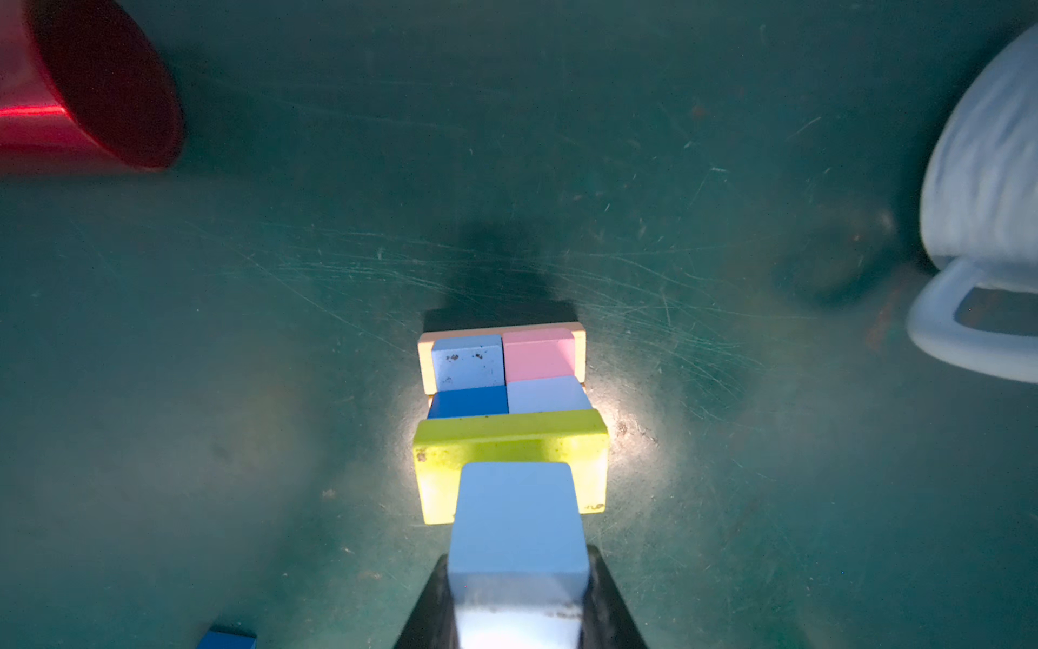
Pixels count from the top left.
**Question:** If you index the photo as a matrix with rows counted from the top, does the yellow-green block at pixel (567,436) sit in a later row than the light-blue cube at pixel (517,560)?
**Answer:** no

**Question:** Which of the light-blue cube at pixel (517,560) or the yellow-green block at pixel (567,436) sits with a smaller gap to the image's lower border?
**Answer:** the light-blue cube

